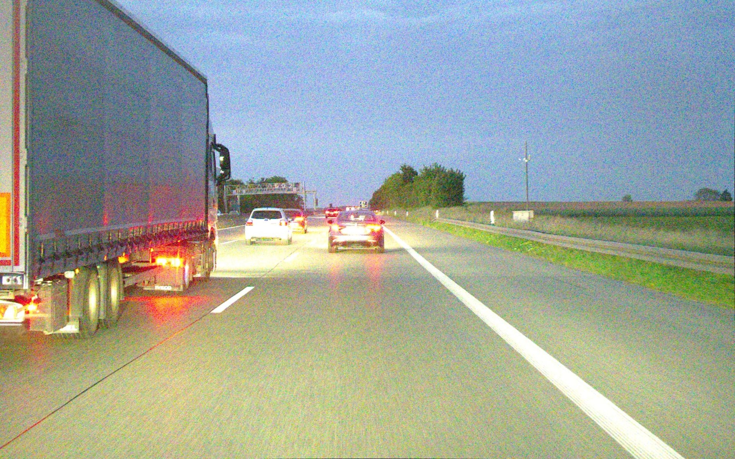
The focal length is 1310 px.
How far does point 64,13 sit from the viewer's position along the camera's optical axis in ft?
41.7

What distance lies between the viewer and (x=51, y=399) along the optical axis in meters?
10.3

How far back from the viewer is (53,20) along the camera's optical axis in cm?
1233

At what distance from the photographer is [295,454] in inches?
318

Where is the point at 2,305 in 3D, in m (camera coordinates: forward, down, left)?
(11.48, 0.70, 3.17)

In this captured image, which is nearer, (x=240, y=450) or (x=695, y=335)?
(x=240, y=450)

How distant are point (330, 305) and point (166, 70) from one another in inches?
171

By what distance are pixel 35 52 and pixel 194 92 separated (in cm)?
1069

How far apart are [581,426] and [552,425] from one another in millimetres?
200

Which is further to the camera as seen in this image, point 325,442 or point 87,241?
point 87,241

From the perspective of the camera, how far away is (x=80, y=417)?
9473 mm

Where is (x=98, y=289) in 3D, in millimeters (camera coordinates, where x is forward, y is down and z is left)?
(14915, 733, 3033)

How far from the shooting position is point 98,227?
14.4 metres

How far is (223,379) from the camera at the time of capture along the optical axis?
11539mm

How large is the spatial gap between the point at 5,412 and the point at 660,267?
19.2 meters

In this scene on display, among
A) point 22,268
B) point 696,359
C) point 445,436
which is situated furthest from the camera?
point 696,359

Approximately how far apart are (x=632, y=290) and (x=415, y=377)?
13790 millimetres

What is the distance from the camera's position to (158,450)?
8.24 m

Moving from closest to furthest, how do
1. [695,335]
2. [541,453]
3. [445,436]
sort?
[541,453] → [445,436] → [695,335]

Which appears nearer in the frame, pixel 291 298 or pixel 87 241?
pixel 87 241

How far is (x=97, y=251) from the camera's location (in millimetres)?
14271

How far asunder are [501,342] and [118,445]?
23.5 ft

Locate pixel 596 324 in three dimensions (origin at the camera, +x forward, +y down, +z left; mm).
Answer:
(17232, 1309, -3043)
